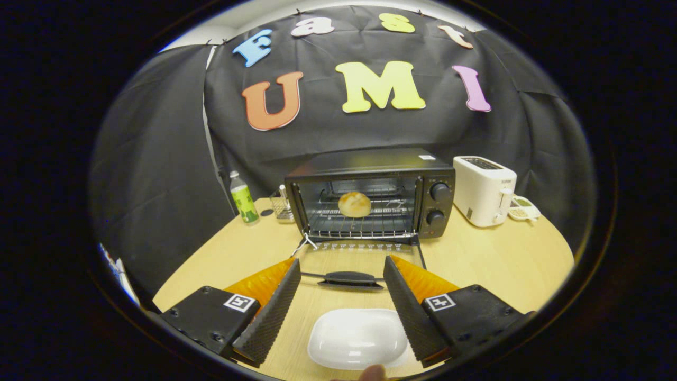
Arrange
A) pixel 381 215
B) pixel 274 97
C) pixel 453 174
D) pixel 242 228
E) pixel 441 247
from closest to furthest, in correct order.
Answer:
pixel 453 174 → pixel 441 247 → pixel 381 215 → pixel 242 228 → pixel 274 97

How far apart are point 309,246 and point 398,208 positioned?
0.257m

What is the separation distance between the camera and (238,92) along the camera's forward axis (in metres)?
0.583

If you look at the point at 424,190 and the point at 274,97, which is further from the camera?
the point at 274,97

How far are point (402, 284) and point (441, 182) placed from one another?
24.5 cm

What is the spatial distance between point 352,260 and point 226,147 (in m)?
0.832

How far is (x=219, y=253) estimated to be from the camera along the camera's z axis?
14.18 inches

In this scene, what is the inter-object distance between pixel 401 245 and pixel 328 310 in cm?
22.1

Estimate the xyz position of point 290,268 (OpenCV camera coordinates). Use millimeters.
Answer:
(-43, 71, 121)

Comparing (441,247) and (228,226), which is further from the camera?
(228,226)

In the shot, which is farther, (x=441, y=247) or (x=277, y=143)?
(x=277, y=143)

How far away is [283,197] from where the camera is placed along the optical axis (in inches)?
17.91

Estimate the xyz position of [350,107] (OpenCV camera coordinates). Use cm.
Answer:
(2.9, -39.4, 61.0)

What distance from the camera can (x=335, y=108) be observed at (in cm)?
61.6

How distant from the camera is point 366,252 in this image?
1.132 feet

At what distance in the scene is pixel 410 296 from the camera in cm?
7.5

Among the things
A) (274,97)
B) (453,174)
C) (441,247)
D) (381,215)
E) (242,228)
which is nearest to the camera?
(453,174)

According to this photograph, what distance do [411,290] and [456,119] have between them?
782mm

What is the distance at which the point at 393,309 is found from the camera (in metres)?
0.194

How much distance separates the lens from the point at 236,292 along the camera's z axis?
72mm

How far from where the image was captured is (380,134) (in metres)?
0.640

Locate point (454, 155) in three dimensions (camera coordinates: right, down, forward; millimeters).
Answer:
(492, -189, 617)

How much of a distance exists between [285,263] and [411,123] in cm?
69.9
